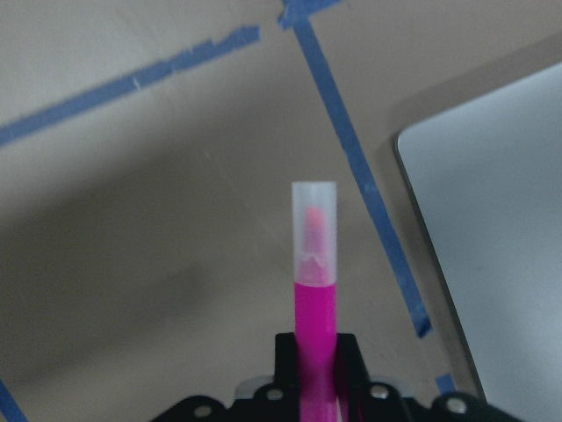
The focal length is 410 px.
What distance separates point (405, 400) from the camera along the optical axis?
0.115 metres

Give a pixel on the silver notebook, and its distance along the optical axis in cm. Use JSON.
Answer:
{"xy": [500, 229], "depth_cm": 23.4}

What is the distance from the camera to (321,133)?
226 mm

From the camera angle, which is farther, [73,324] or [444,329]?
[444,329]

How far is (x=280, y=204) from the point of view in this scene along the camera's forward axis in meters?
0.230

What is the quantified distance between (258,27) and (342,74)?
50mm

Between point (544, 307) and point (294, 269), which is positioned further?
point (544, 307)

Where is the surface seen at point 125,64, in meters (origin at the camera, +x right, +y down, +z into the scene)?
(-0.082, -0.077, 0.211)

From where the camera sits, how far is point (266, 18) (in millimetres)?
213

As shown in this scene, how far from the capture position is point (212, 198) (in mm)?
226

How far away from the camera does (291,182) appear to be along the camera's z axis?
0.229 m

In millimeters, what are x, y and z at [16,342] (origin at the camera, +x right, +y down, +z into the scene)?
(-151, 73, 229)

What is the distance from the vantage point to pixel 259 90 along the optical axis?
219mm

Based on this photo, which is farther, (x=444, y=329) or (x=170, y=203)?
(x=444, y=329)

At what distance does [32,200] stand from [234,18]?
144 mm

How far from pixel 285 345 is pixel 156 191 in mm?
120

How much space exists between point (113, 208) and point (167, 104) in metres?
0.064

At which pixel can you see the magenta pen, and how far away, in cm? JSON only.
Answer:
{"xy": [315, 294], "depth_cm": 14.0}

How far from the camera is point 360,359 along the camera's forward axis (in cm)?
13.6
